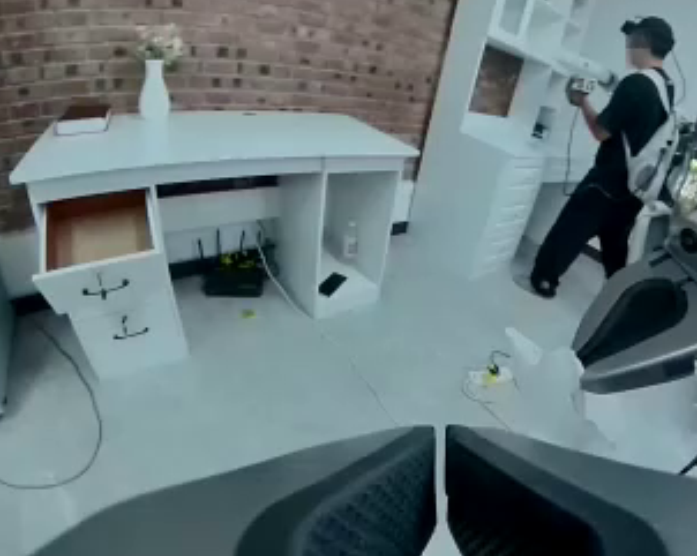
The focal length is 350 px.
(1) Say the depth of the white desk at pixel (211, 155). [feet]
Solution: 3.6
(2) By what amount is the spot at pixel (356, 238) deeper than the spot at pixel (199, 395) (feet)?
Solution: 1.8
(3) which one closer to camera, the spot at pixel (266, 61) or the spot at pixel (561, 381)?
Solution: spot at pixel (561, 381)
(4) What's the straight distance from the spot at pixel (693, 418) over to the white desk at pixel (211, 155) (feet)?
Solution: 8.2
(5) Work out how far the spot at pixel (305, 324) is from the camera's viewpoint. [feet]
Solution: 5.7
